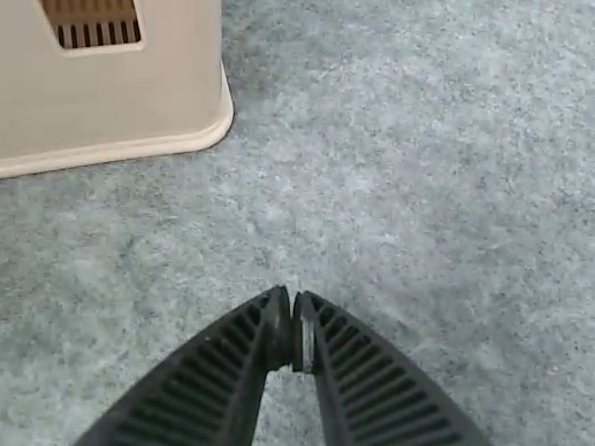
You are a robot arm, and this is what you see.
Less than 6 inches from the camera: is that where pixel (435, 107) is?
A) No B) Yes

A)

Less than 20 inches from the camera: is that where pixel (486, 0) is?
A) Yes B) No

A)

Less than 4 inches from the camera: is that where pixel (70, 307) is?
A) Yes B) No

B)

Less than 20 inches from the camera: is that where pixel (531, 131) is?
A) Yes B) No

A)

